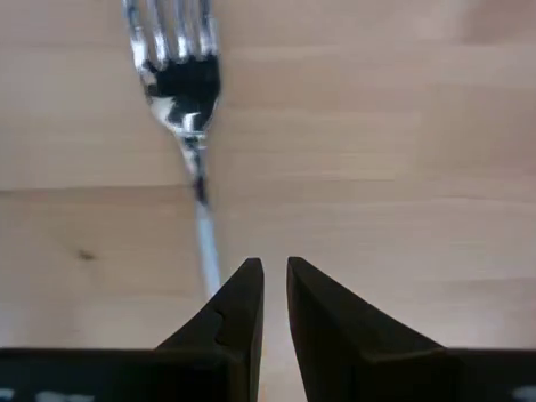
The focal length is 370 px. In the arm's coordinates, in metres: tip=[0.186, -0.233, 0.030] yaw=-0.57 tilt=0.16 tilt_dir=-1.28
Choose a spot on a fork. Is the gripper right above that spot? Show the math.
Fork: pixel (185, 93)
Spot straight below the gripper: (243, 202)
Gap right in the image ≈ -0.021 m
Gap up in the image ≈ 0.044 m
Image right, in the arm's axes = (cos(yaw), sin(yaw)) = (cos(-0.57), sin(-0.57)) = (0.842, -0.540)
Image up, in the arm's axes = (-sin(yaw), cos(yaw)) = (0.540, 0.842)
Move = gap right × image right + gap up × image up = -0.021 × (0.842, -0.540) + 0.044 × (0.540, 0.842) = (0.006, 0.048) m
Target = tip + move = (0.186, -0.233) + (0.006, 0.048) = (0.192, -0.185) m
Distance to move = √(0.006² + 0.048²) = 0.048 m
Lined up (within 0.02 m)? 0.048 ≥ 0.02, so no
